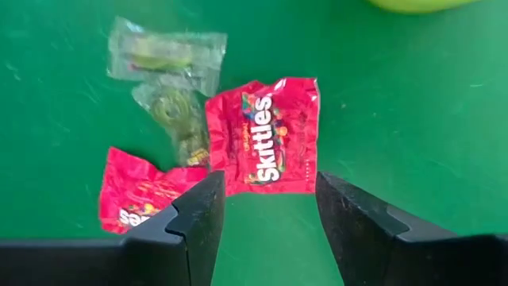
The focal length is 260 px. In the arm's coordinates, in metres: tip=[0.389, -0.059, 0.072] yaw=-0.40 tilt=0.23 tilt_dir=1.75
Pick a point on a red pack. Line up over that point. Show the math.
Red pack: pixel (262, 116)
Spot straight below the gripper: (280, 152)
Offset right in the picture ≈ -0.012 m
Offset up in the picture ≈ 0.023 m
Picture right, in the arm's axes = (cos(yaw), sin(yaw)) = (cos(-0.40), sin(-0.40)) = (0.921, -0.389)
Picture up, in the arm's axes = (-sin(yaw), cos(yaw)) = (0.389, 0.921)
Move = offset right * picture right + offset up * picture up = -0.012 * (0.921, -0.389) + 0.023 * (0.389, 0.921) = (-0.002, 0.026) m
Goal = tip + move = (0.389, -0.059) + (-0.002, 0.026) = (0.387, -0.033) m
Length of the move = sqrt((-0.002)^2 + 0.026^2) = 0.026 m
Already lined up (within 0.02 m)? 0.026 >= 0.02, so no
